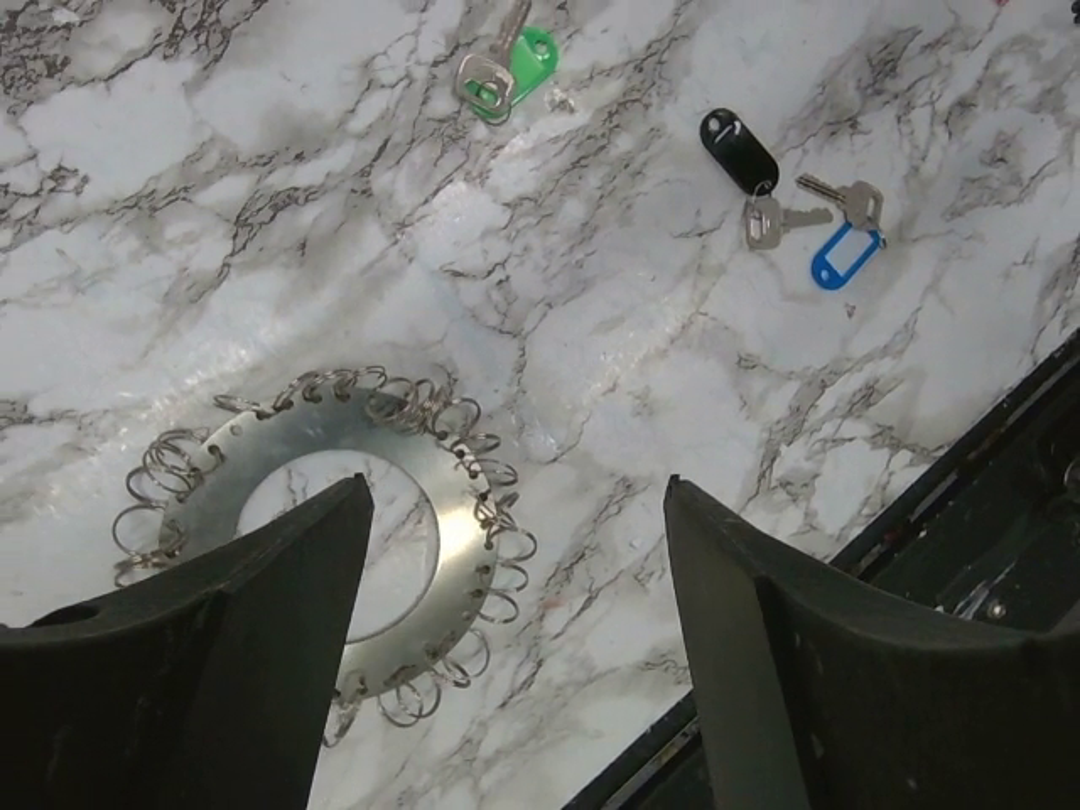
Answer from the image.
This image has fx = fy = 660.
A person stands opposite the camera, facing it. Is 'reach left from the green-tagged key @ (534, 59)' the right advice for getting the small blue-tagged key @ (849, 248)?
yes

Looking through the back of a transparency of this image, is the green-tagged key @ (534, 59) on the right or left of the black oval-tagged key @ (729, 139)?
right

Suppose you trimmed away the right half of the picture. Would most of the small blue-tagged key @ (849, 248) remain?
no

